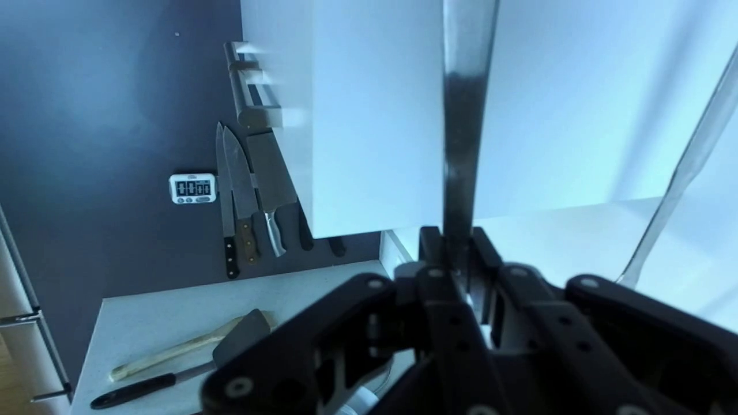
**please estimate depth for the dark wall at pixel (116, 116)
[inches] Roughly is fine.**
approx. 31 inches

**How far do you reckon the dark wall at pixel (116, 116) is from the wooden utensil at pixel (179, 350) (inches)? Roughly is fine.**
approx. 18 inches

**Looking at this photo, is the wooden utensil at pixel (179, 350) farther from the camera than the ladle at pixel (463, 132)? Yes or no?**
yes

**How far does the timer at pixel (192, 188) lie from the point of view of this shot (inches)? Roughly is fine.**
approx. 34 inches

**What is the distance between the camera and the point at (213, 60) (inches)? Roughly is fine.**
approx. 31 inches

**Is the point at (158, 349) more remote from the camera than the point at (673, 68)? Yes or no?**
yes

